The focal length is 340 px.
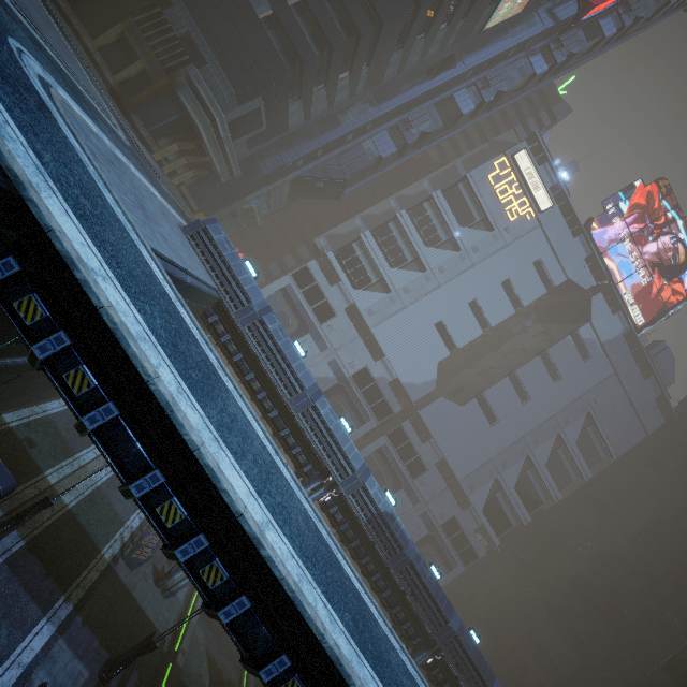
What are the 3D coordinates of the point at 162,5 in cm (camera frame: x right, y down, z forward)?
(-1431, -2670, 2717)

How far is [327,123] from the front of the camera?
38188mm

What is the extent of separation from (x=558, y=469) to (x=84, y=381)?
208ft

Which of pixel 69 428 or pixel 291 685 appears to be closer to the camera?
pixel 291 685

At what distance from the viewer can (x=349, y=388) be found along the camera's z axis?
47.2m

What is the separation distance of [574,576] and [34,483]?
197ft

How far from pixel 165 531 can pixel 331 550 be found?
4787 mm

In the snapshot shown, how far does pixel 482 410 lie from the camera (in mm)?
50625

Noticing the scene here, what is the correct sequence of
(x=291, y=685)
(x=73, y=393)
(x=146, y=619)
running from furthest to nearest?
(x=146, y=619), (x=291, y=685), (x=73, y=393)

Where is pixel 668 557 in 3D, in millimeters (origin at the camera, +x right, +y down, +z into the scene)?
(42332, 27918, 44781)

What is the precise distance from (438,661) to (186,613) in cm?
1697

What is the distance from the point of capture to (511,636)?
154 feet

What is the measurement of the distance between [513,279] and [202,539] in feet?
178

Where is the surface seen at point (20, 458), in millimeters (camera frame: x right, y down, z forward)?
(-15715, 5622, 16734)

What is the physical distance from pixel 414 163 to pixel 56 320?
226 feet

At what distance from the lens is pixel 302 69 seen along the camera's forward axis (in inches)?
1170

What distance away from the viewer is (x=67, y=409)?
21.5m

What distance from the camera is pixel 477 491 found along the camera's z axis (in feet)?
166

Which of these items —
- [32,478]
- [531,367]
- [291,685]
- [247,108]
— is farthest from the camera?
[531,367]

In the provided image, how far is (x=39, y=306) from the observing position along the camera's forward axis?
17.9 feet

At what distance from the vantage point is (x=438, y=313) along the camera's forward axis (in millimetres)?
49000

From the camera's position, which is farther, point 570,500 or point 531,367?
point 570,500

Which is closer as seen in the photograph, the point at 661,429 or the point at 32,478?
the point at 32,478
